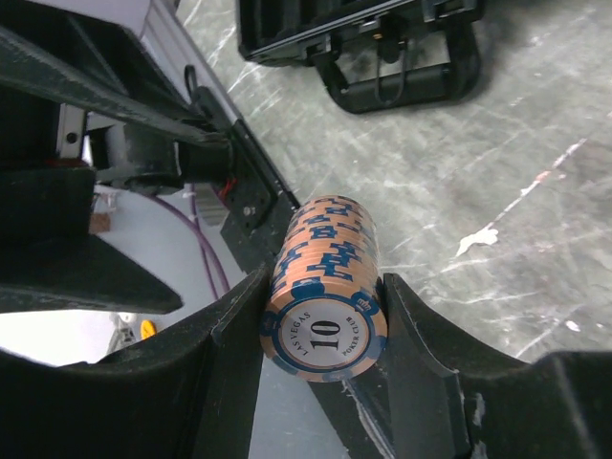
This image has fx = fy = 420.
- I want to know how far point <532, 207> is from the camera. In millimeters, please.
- 265 millimeters
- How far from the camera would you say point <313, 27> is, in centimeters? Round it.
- 33 centimeters
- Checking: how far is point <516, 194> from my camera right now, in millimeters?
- 272 millimeters
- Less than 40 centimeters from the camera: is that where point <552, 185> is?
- yes
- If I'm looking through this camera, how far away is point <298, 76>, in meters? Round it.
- 0.42 meters
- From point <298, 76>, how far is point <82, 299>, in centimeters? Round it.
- 31 centimeters
